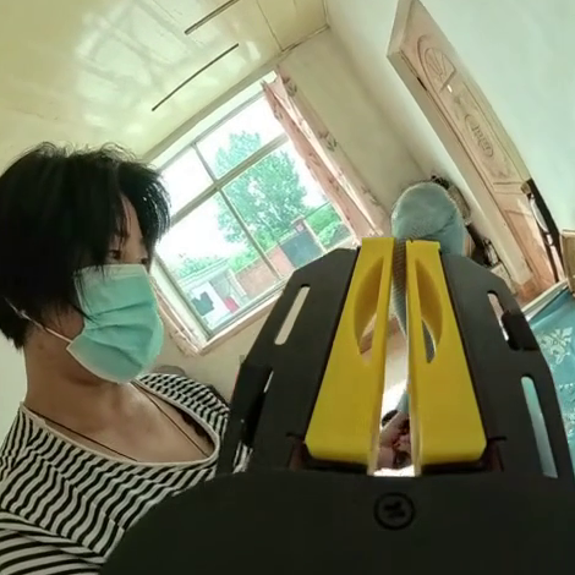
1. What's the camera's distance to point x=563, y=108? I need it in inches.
Roughly 33.8 in
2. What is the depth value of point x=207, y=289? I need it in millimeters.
Roughly 4916 mm
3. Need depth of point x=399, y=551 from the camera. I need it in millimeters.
Roughly 43 mm
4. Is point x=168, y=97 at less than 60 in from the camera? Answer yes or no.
No
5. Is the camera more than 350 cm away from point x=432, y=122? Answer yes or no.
No
